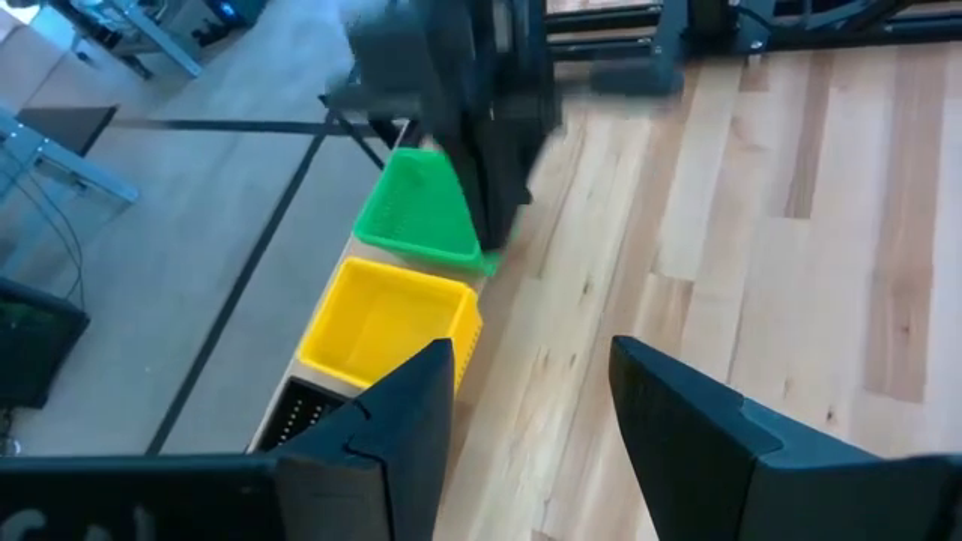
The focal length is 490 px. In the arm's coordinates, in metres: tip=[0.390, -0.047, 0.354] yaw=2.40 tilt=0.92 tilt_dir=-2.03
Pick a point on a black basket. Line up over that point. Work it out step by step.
Black basket: pixel (308, 403)
Where the gripper would land: (649, 500)
Offset right in the picture: about -0.304 m
Offset up in the picture: about 0.092 m
Picture right, in the arm's axes = (cos(yaw), sin(yaw)) = (cos(2.40), sin(2.40)) = (-0.737, 0.675)
Picture up, in the arm's axes = (-sin(yaw), cos(yaw)) = (-0.675, -0.737)
Move = offset right * picture right + offset up * picture up = -0.304 * (-0.737, 0.675) + 0.092 * (-0.675, -0.737) = (0.162, -0.273) m
New position = tip + move = (0.390, -0.047) + (0.162, -0.273) = (0.552, -0.320) m
Length of the move = sqrt(0.162^2 + (-0.273)^2) = 0.317 m
Lined up already (within 0.02 m)? 0.317 >= 0.02, so no
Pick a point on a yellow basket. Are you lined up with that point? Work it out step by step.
Yellow basket: pixel (393, 307)
Where the gripper would land: (649, 500)
Offset right in the picture: about -0.235 m
Offset up in the picture: about 0.197 m
Picture right, in the arm's axes = (cos(yaw), sin(yaw)) = (cos(2.40), sin(2.40)) = (-0.737, 0.675)
Picture up, in the arm's axes = (-sin(yaw), cos(yaw)) = (-0.675, -0.737)
Move = offset right * picture right + offset up * picture up = -0.235 * (-0.737, 0.675) + 0.197 * (-0.675, -0.737) = (0.040, -0.304) m
New position = tip + move = (0.390, -0.047) + (0.040, -0.304) = (0.430, -0.351) m
Length of the move = sqrt(0.040^2 + (-0.304)^2) = 0.307 m
Lined up (within 0.02 m)? 0.307 >= 0.02, so no
